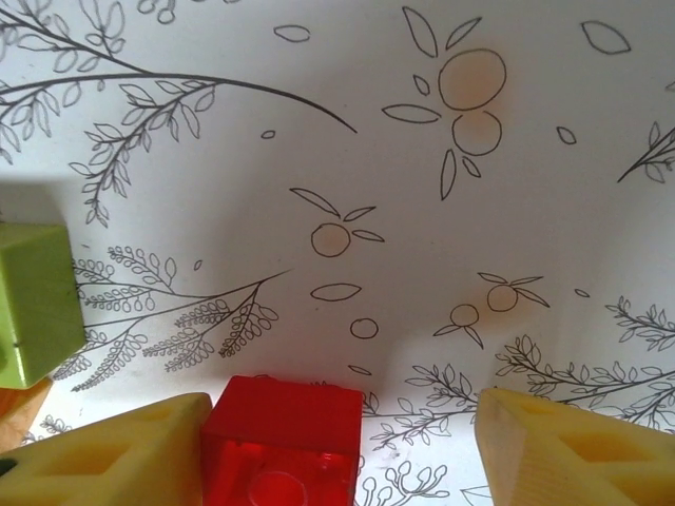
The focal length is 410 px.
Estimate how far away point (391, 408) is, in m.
0.102
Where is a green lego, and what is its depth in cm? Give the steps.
Position in the image: (37, 300)
Edge pixels: (42, 225), (42, 378)
Apparent size = 378 - 225 = 153 px
Physical size: about 3.5 cm
Distance = focal length * physical size / apparent size = 410 * 3.5 / 153 = 9.4 cm
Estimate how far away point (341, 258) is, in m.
0.092
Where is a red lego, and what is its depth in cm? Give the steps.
Position in the image: (283, 443)
Edge pixels: (201, 441), (360, 441)
Apparent size = 360 - 201 = 159 px
Physical size: about 3.3 cm
Distance = focal length * physical size / apparent size = 410 * 3.3 / 159 = 8.5 cm
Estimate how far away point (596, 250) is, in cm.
8.6
